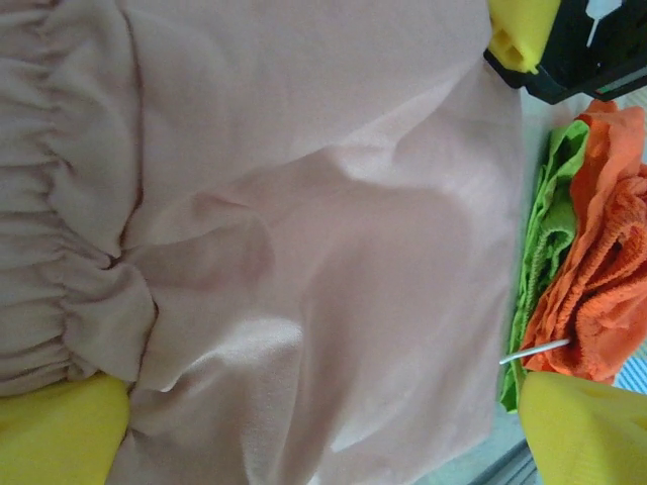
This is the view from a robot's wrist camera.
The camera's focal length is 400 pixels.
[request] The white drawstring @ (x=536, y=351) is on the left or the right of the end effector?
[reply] Right, judging by the image.
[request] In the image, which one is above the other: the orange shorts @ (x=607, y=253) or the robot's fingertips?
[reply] The orange shorts @ (x=607, y=253) appears above the robot's fingertips in the image.
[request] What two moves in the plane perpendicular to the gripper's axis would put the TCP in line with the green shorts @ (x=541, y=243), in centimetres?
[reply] The alignment correction needed for the green shorts @ (x=541, y=243) in the gripper's own frame is 20.1 centimetres right and 8.3 centimetres down.
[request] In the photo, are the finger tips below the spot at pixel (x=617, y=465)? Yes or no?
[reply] No.
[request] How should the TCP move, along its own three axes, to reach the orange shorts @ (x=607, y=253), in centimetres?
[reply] In the end effector's own frame, reaching the orange shorts @ (x=607, y=253) takes a move of 26.3 centimetres right, 9.2 centimetres down and 24.9 centimetres forward.
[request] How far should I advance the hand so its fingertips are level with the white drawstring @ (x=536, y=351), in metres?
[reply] Approximately 0.203 metres.
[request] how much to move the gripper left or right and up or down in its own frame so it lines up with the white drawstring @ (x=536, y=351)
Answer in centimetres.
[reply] Move the gripper 19.4 centimetres right and 16.6 centimetres down.
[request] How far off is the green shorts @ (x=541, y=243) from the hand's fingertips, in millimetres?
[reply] roughly 332 millimetres
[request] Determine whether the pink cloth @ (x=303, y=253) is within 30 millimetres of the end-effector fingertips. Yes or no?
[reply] No.
